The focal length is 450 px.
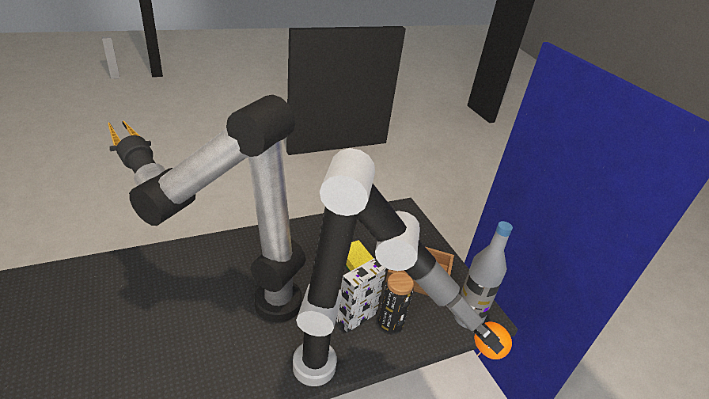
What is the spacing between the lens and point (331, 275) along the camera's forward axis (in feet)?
2.508

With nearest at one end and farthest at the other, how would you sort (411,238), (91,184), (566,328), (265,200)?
1. (411,238)
2. (265,200)
3. (566,328)
4. (91,184)

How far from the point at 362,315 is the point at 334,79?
6.687 ft

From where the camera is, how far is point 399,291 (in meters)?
0.982

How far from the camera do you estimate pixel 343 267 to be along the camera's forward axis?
0.767 metres

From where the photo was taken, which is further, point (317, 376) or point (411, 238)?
point (317, 376)

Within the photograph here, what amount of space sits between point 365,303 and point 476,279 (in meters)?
0.258

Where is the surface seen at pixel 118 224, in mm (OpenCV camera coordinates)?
(-1217, 128, 2329)

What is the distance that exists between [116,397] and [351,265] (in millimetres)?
591

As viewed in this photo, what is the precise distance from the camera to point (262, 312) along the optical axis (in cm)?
104.7

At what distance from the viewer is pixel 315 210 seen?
2595mm

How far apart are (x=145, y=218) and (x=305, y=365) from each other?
0.443 metres

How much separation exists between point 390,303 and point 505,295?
2.795 feet

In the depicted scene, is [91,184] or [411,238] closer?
[411,238]

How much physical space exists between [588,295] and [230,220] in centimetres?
176.3

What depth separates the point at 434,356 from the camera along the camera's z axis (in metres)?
1.033

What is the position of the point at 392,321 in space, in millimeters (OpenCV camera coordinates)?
(88, 281, 1040)

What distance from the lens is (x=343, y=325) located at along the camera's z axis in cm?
106.2

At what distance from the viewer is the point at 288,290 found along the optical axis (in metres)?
1.041

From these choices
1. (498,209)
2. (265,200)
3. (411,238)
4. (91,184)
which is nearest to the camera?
(411,238)

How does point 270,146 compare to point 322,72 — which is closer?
point 270,146

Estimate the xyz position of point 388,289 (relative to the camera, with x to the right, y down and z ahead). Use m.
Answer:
(0.076, 0.199, 1.003)

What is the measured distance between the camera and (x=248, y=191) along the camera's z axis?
2.663 meters
